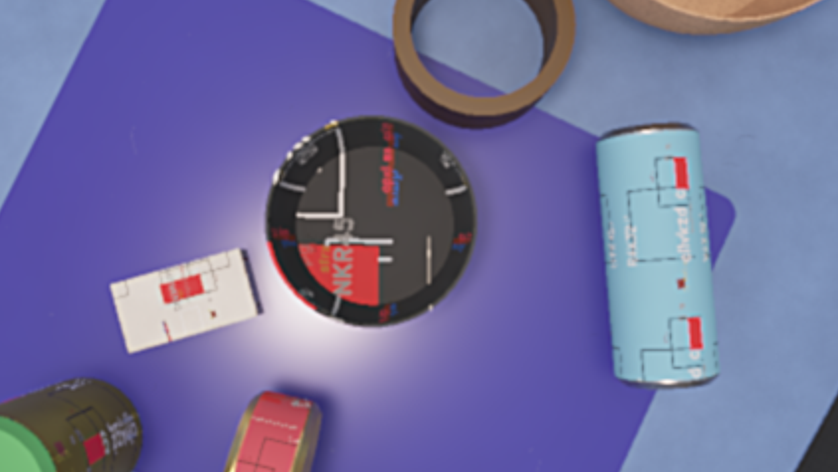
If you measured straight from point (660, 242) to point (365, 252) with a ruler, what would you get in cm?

15.6 cm

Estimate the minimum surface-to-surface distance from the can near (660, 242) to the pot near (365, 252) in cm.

7.1 cm

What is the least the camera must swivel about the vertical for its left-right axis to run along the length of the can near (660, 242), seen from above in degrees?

86 deg

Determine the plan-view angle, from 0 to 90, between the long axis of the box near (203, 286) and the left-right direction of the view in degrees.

16 deg

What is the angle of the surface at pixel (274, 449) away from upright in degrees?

55 deg

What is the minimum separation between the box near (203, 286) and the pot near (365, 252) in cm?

2.3 cm

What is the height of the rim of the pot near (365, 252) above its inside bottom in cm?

5.0 cm

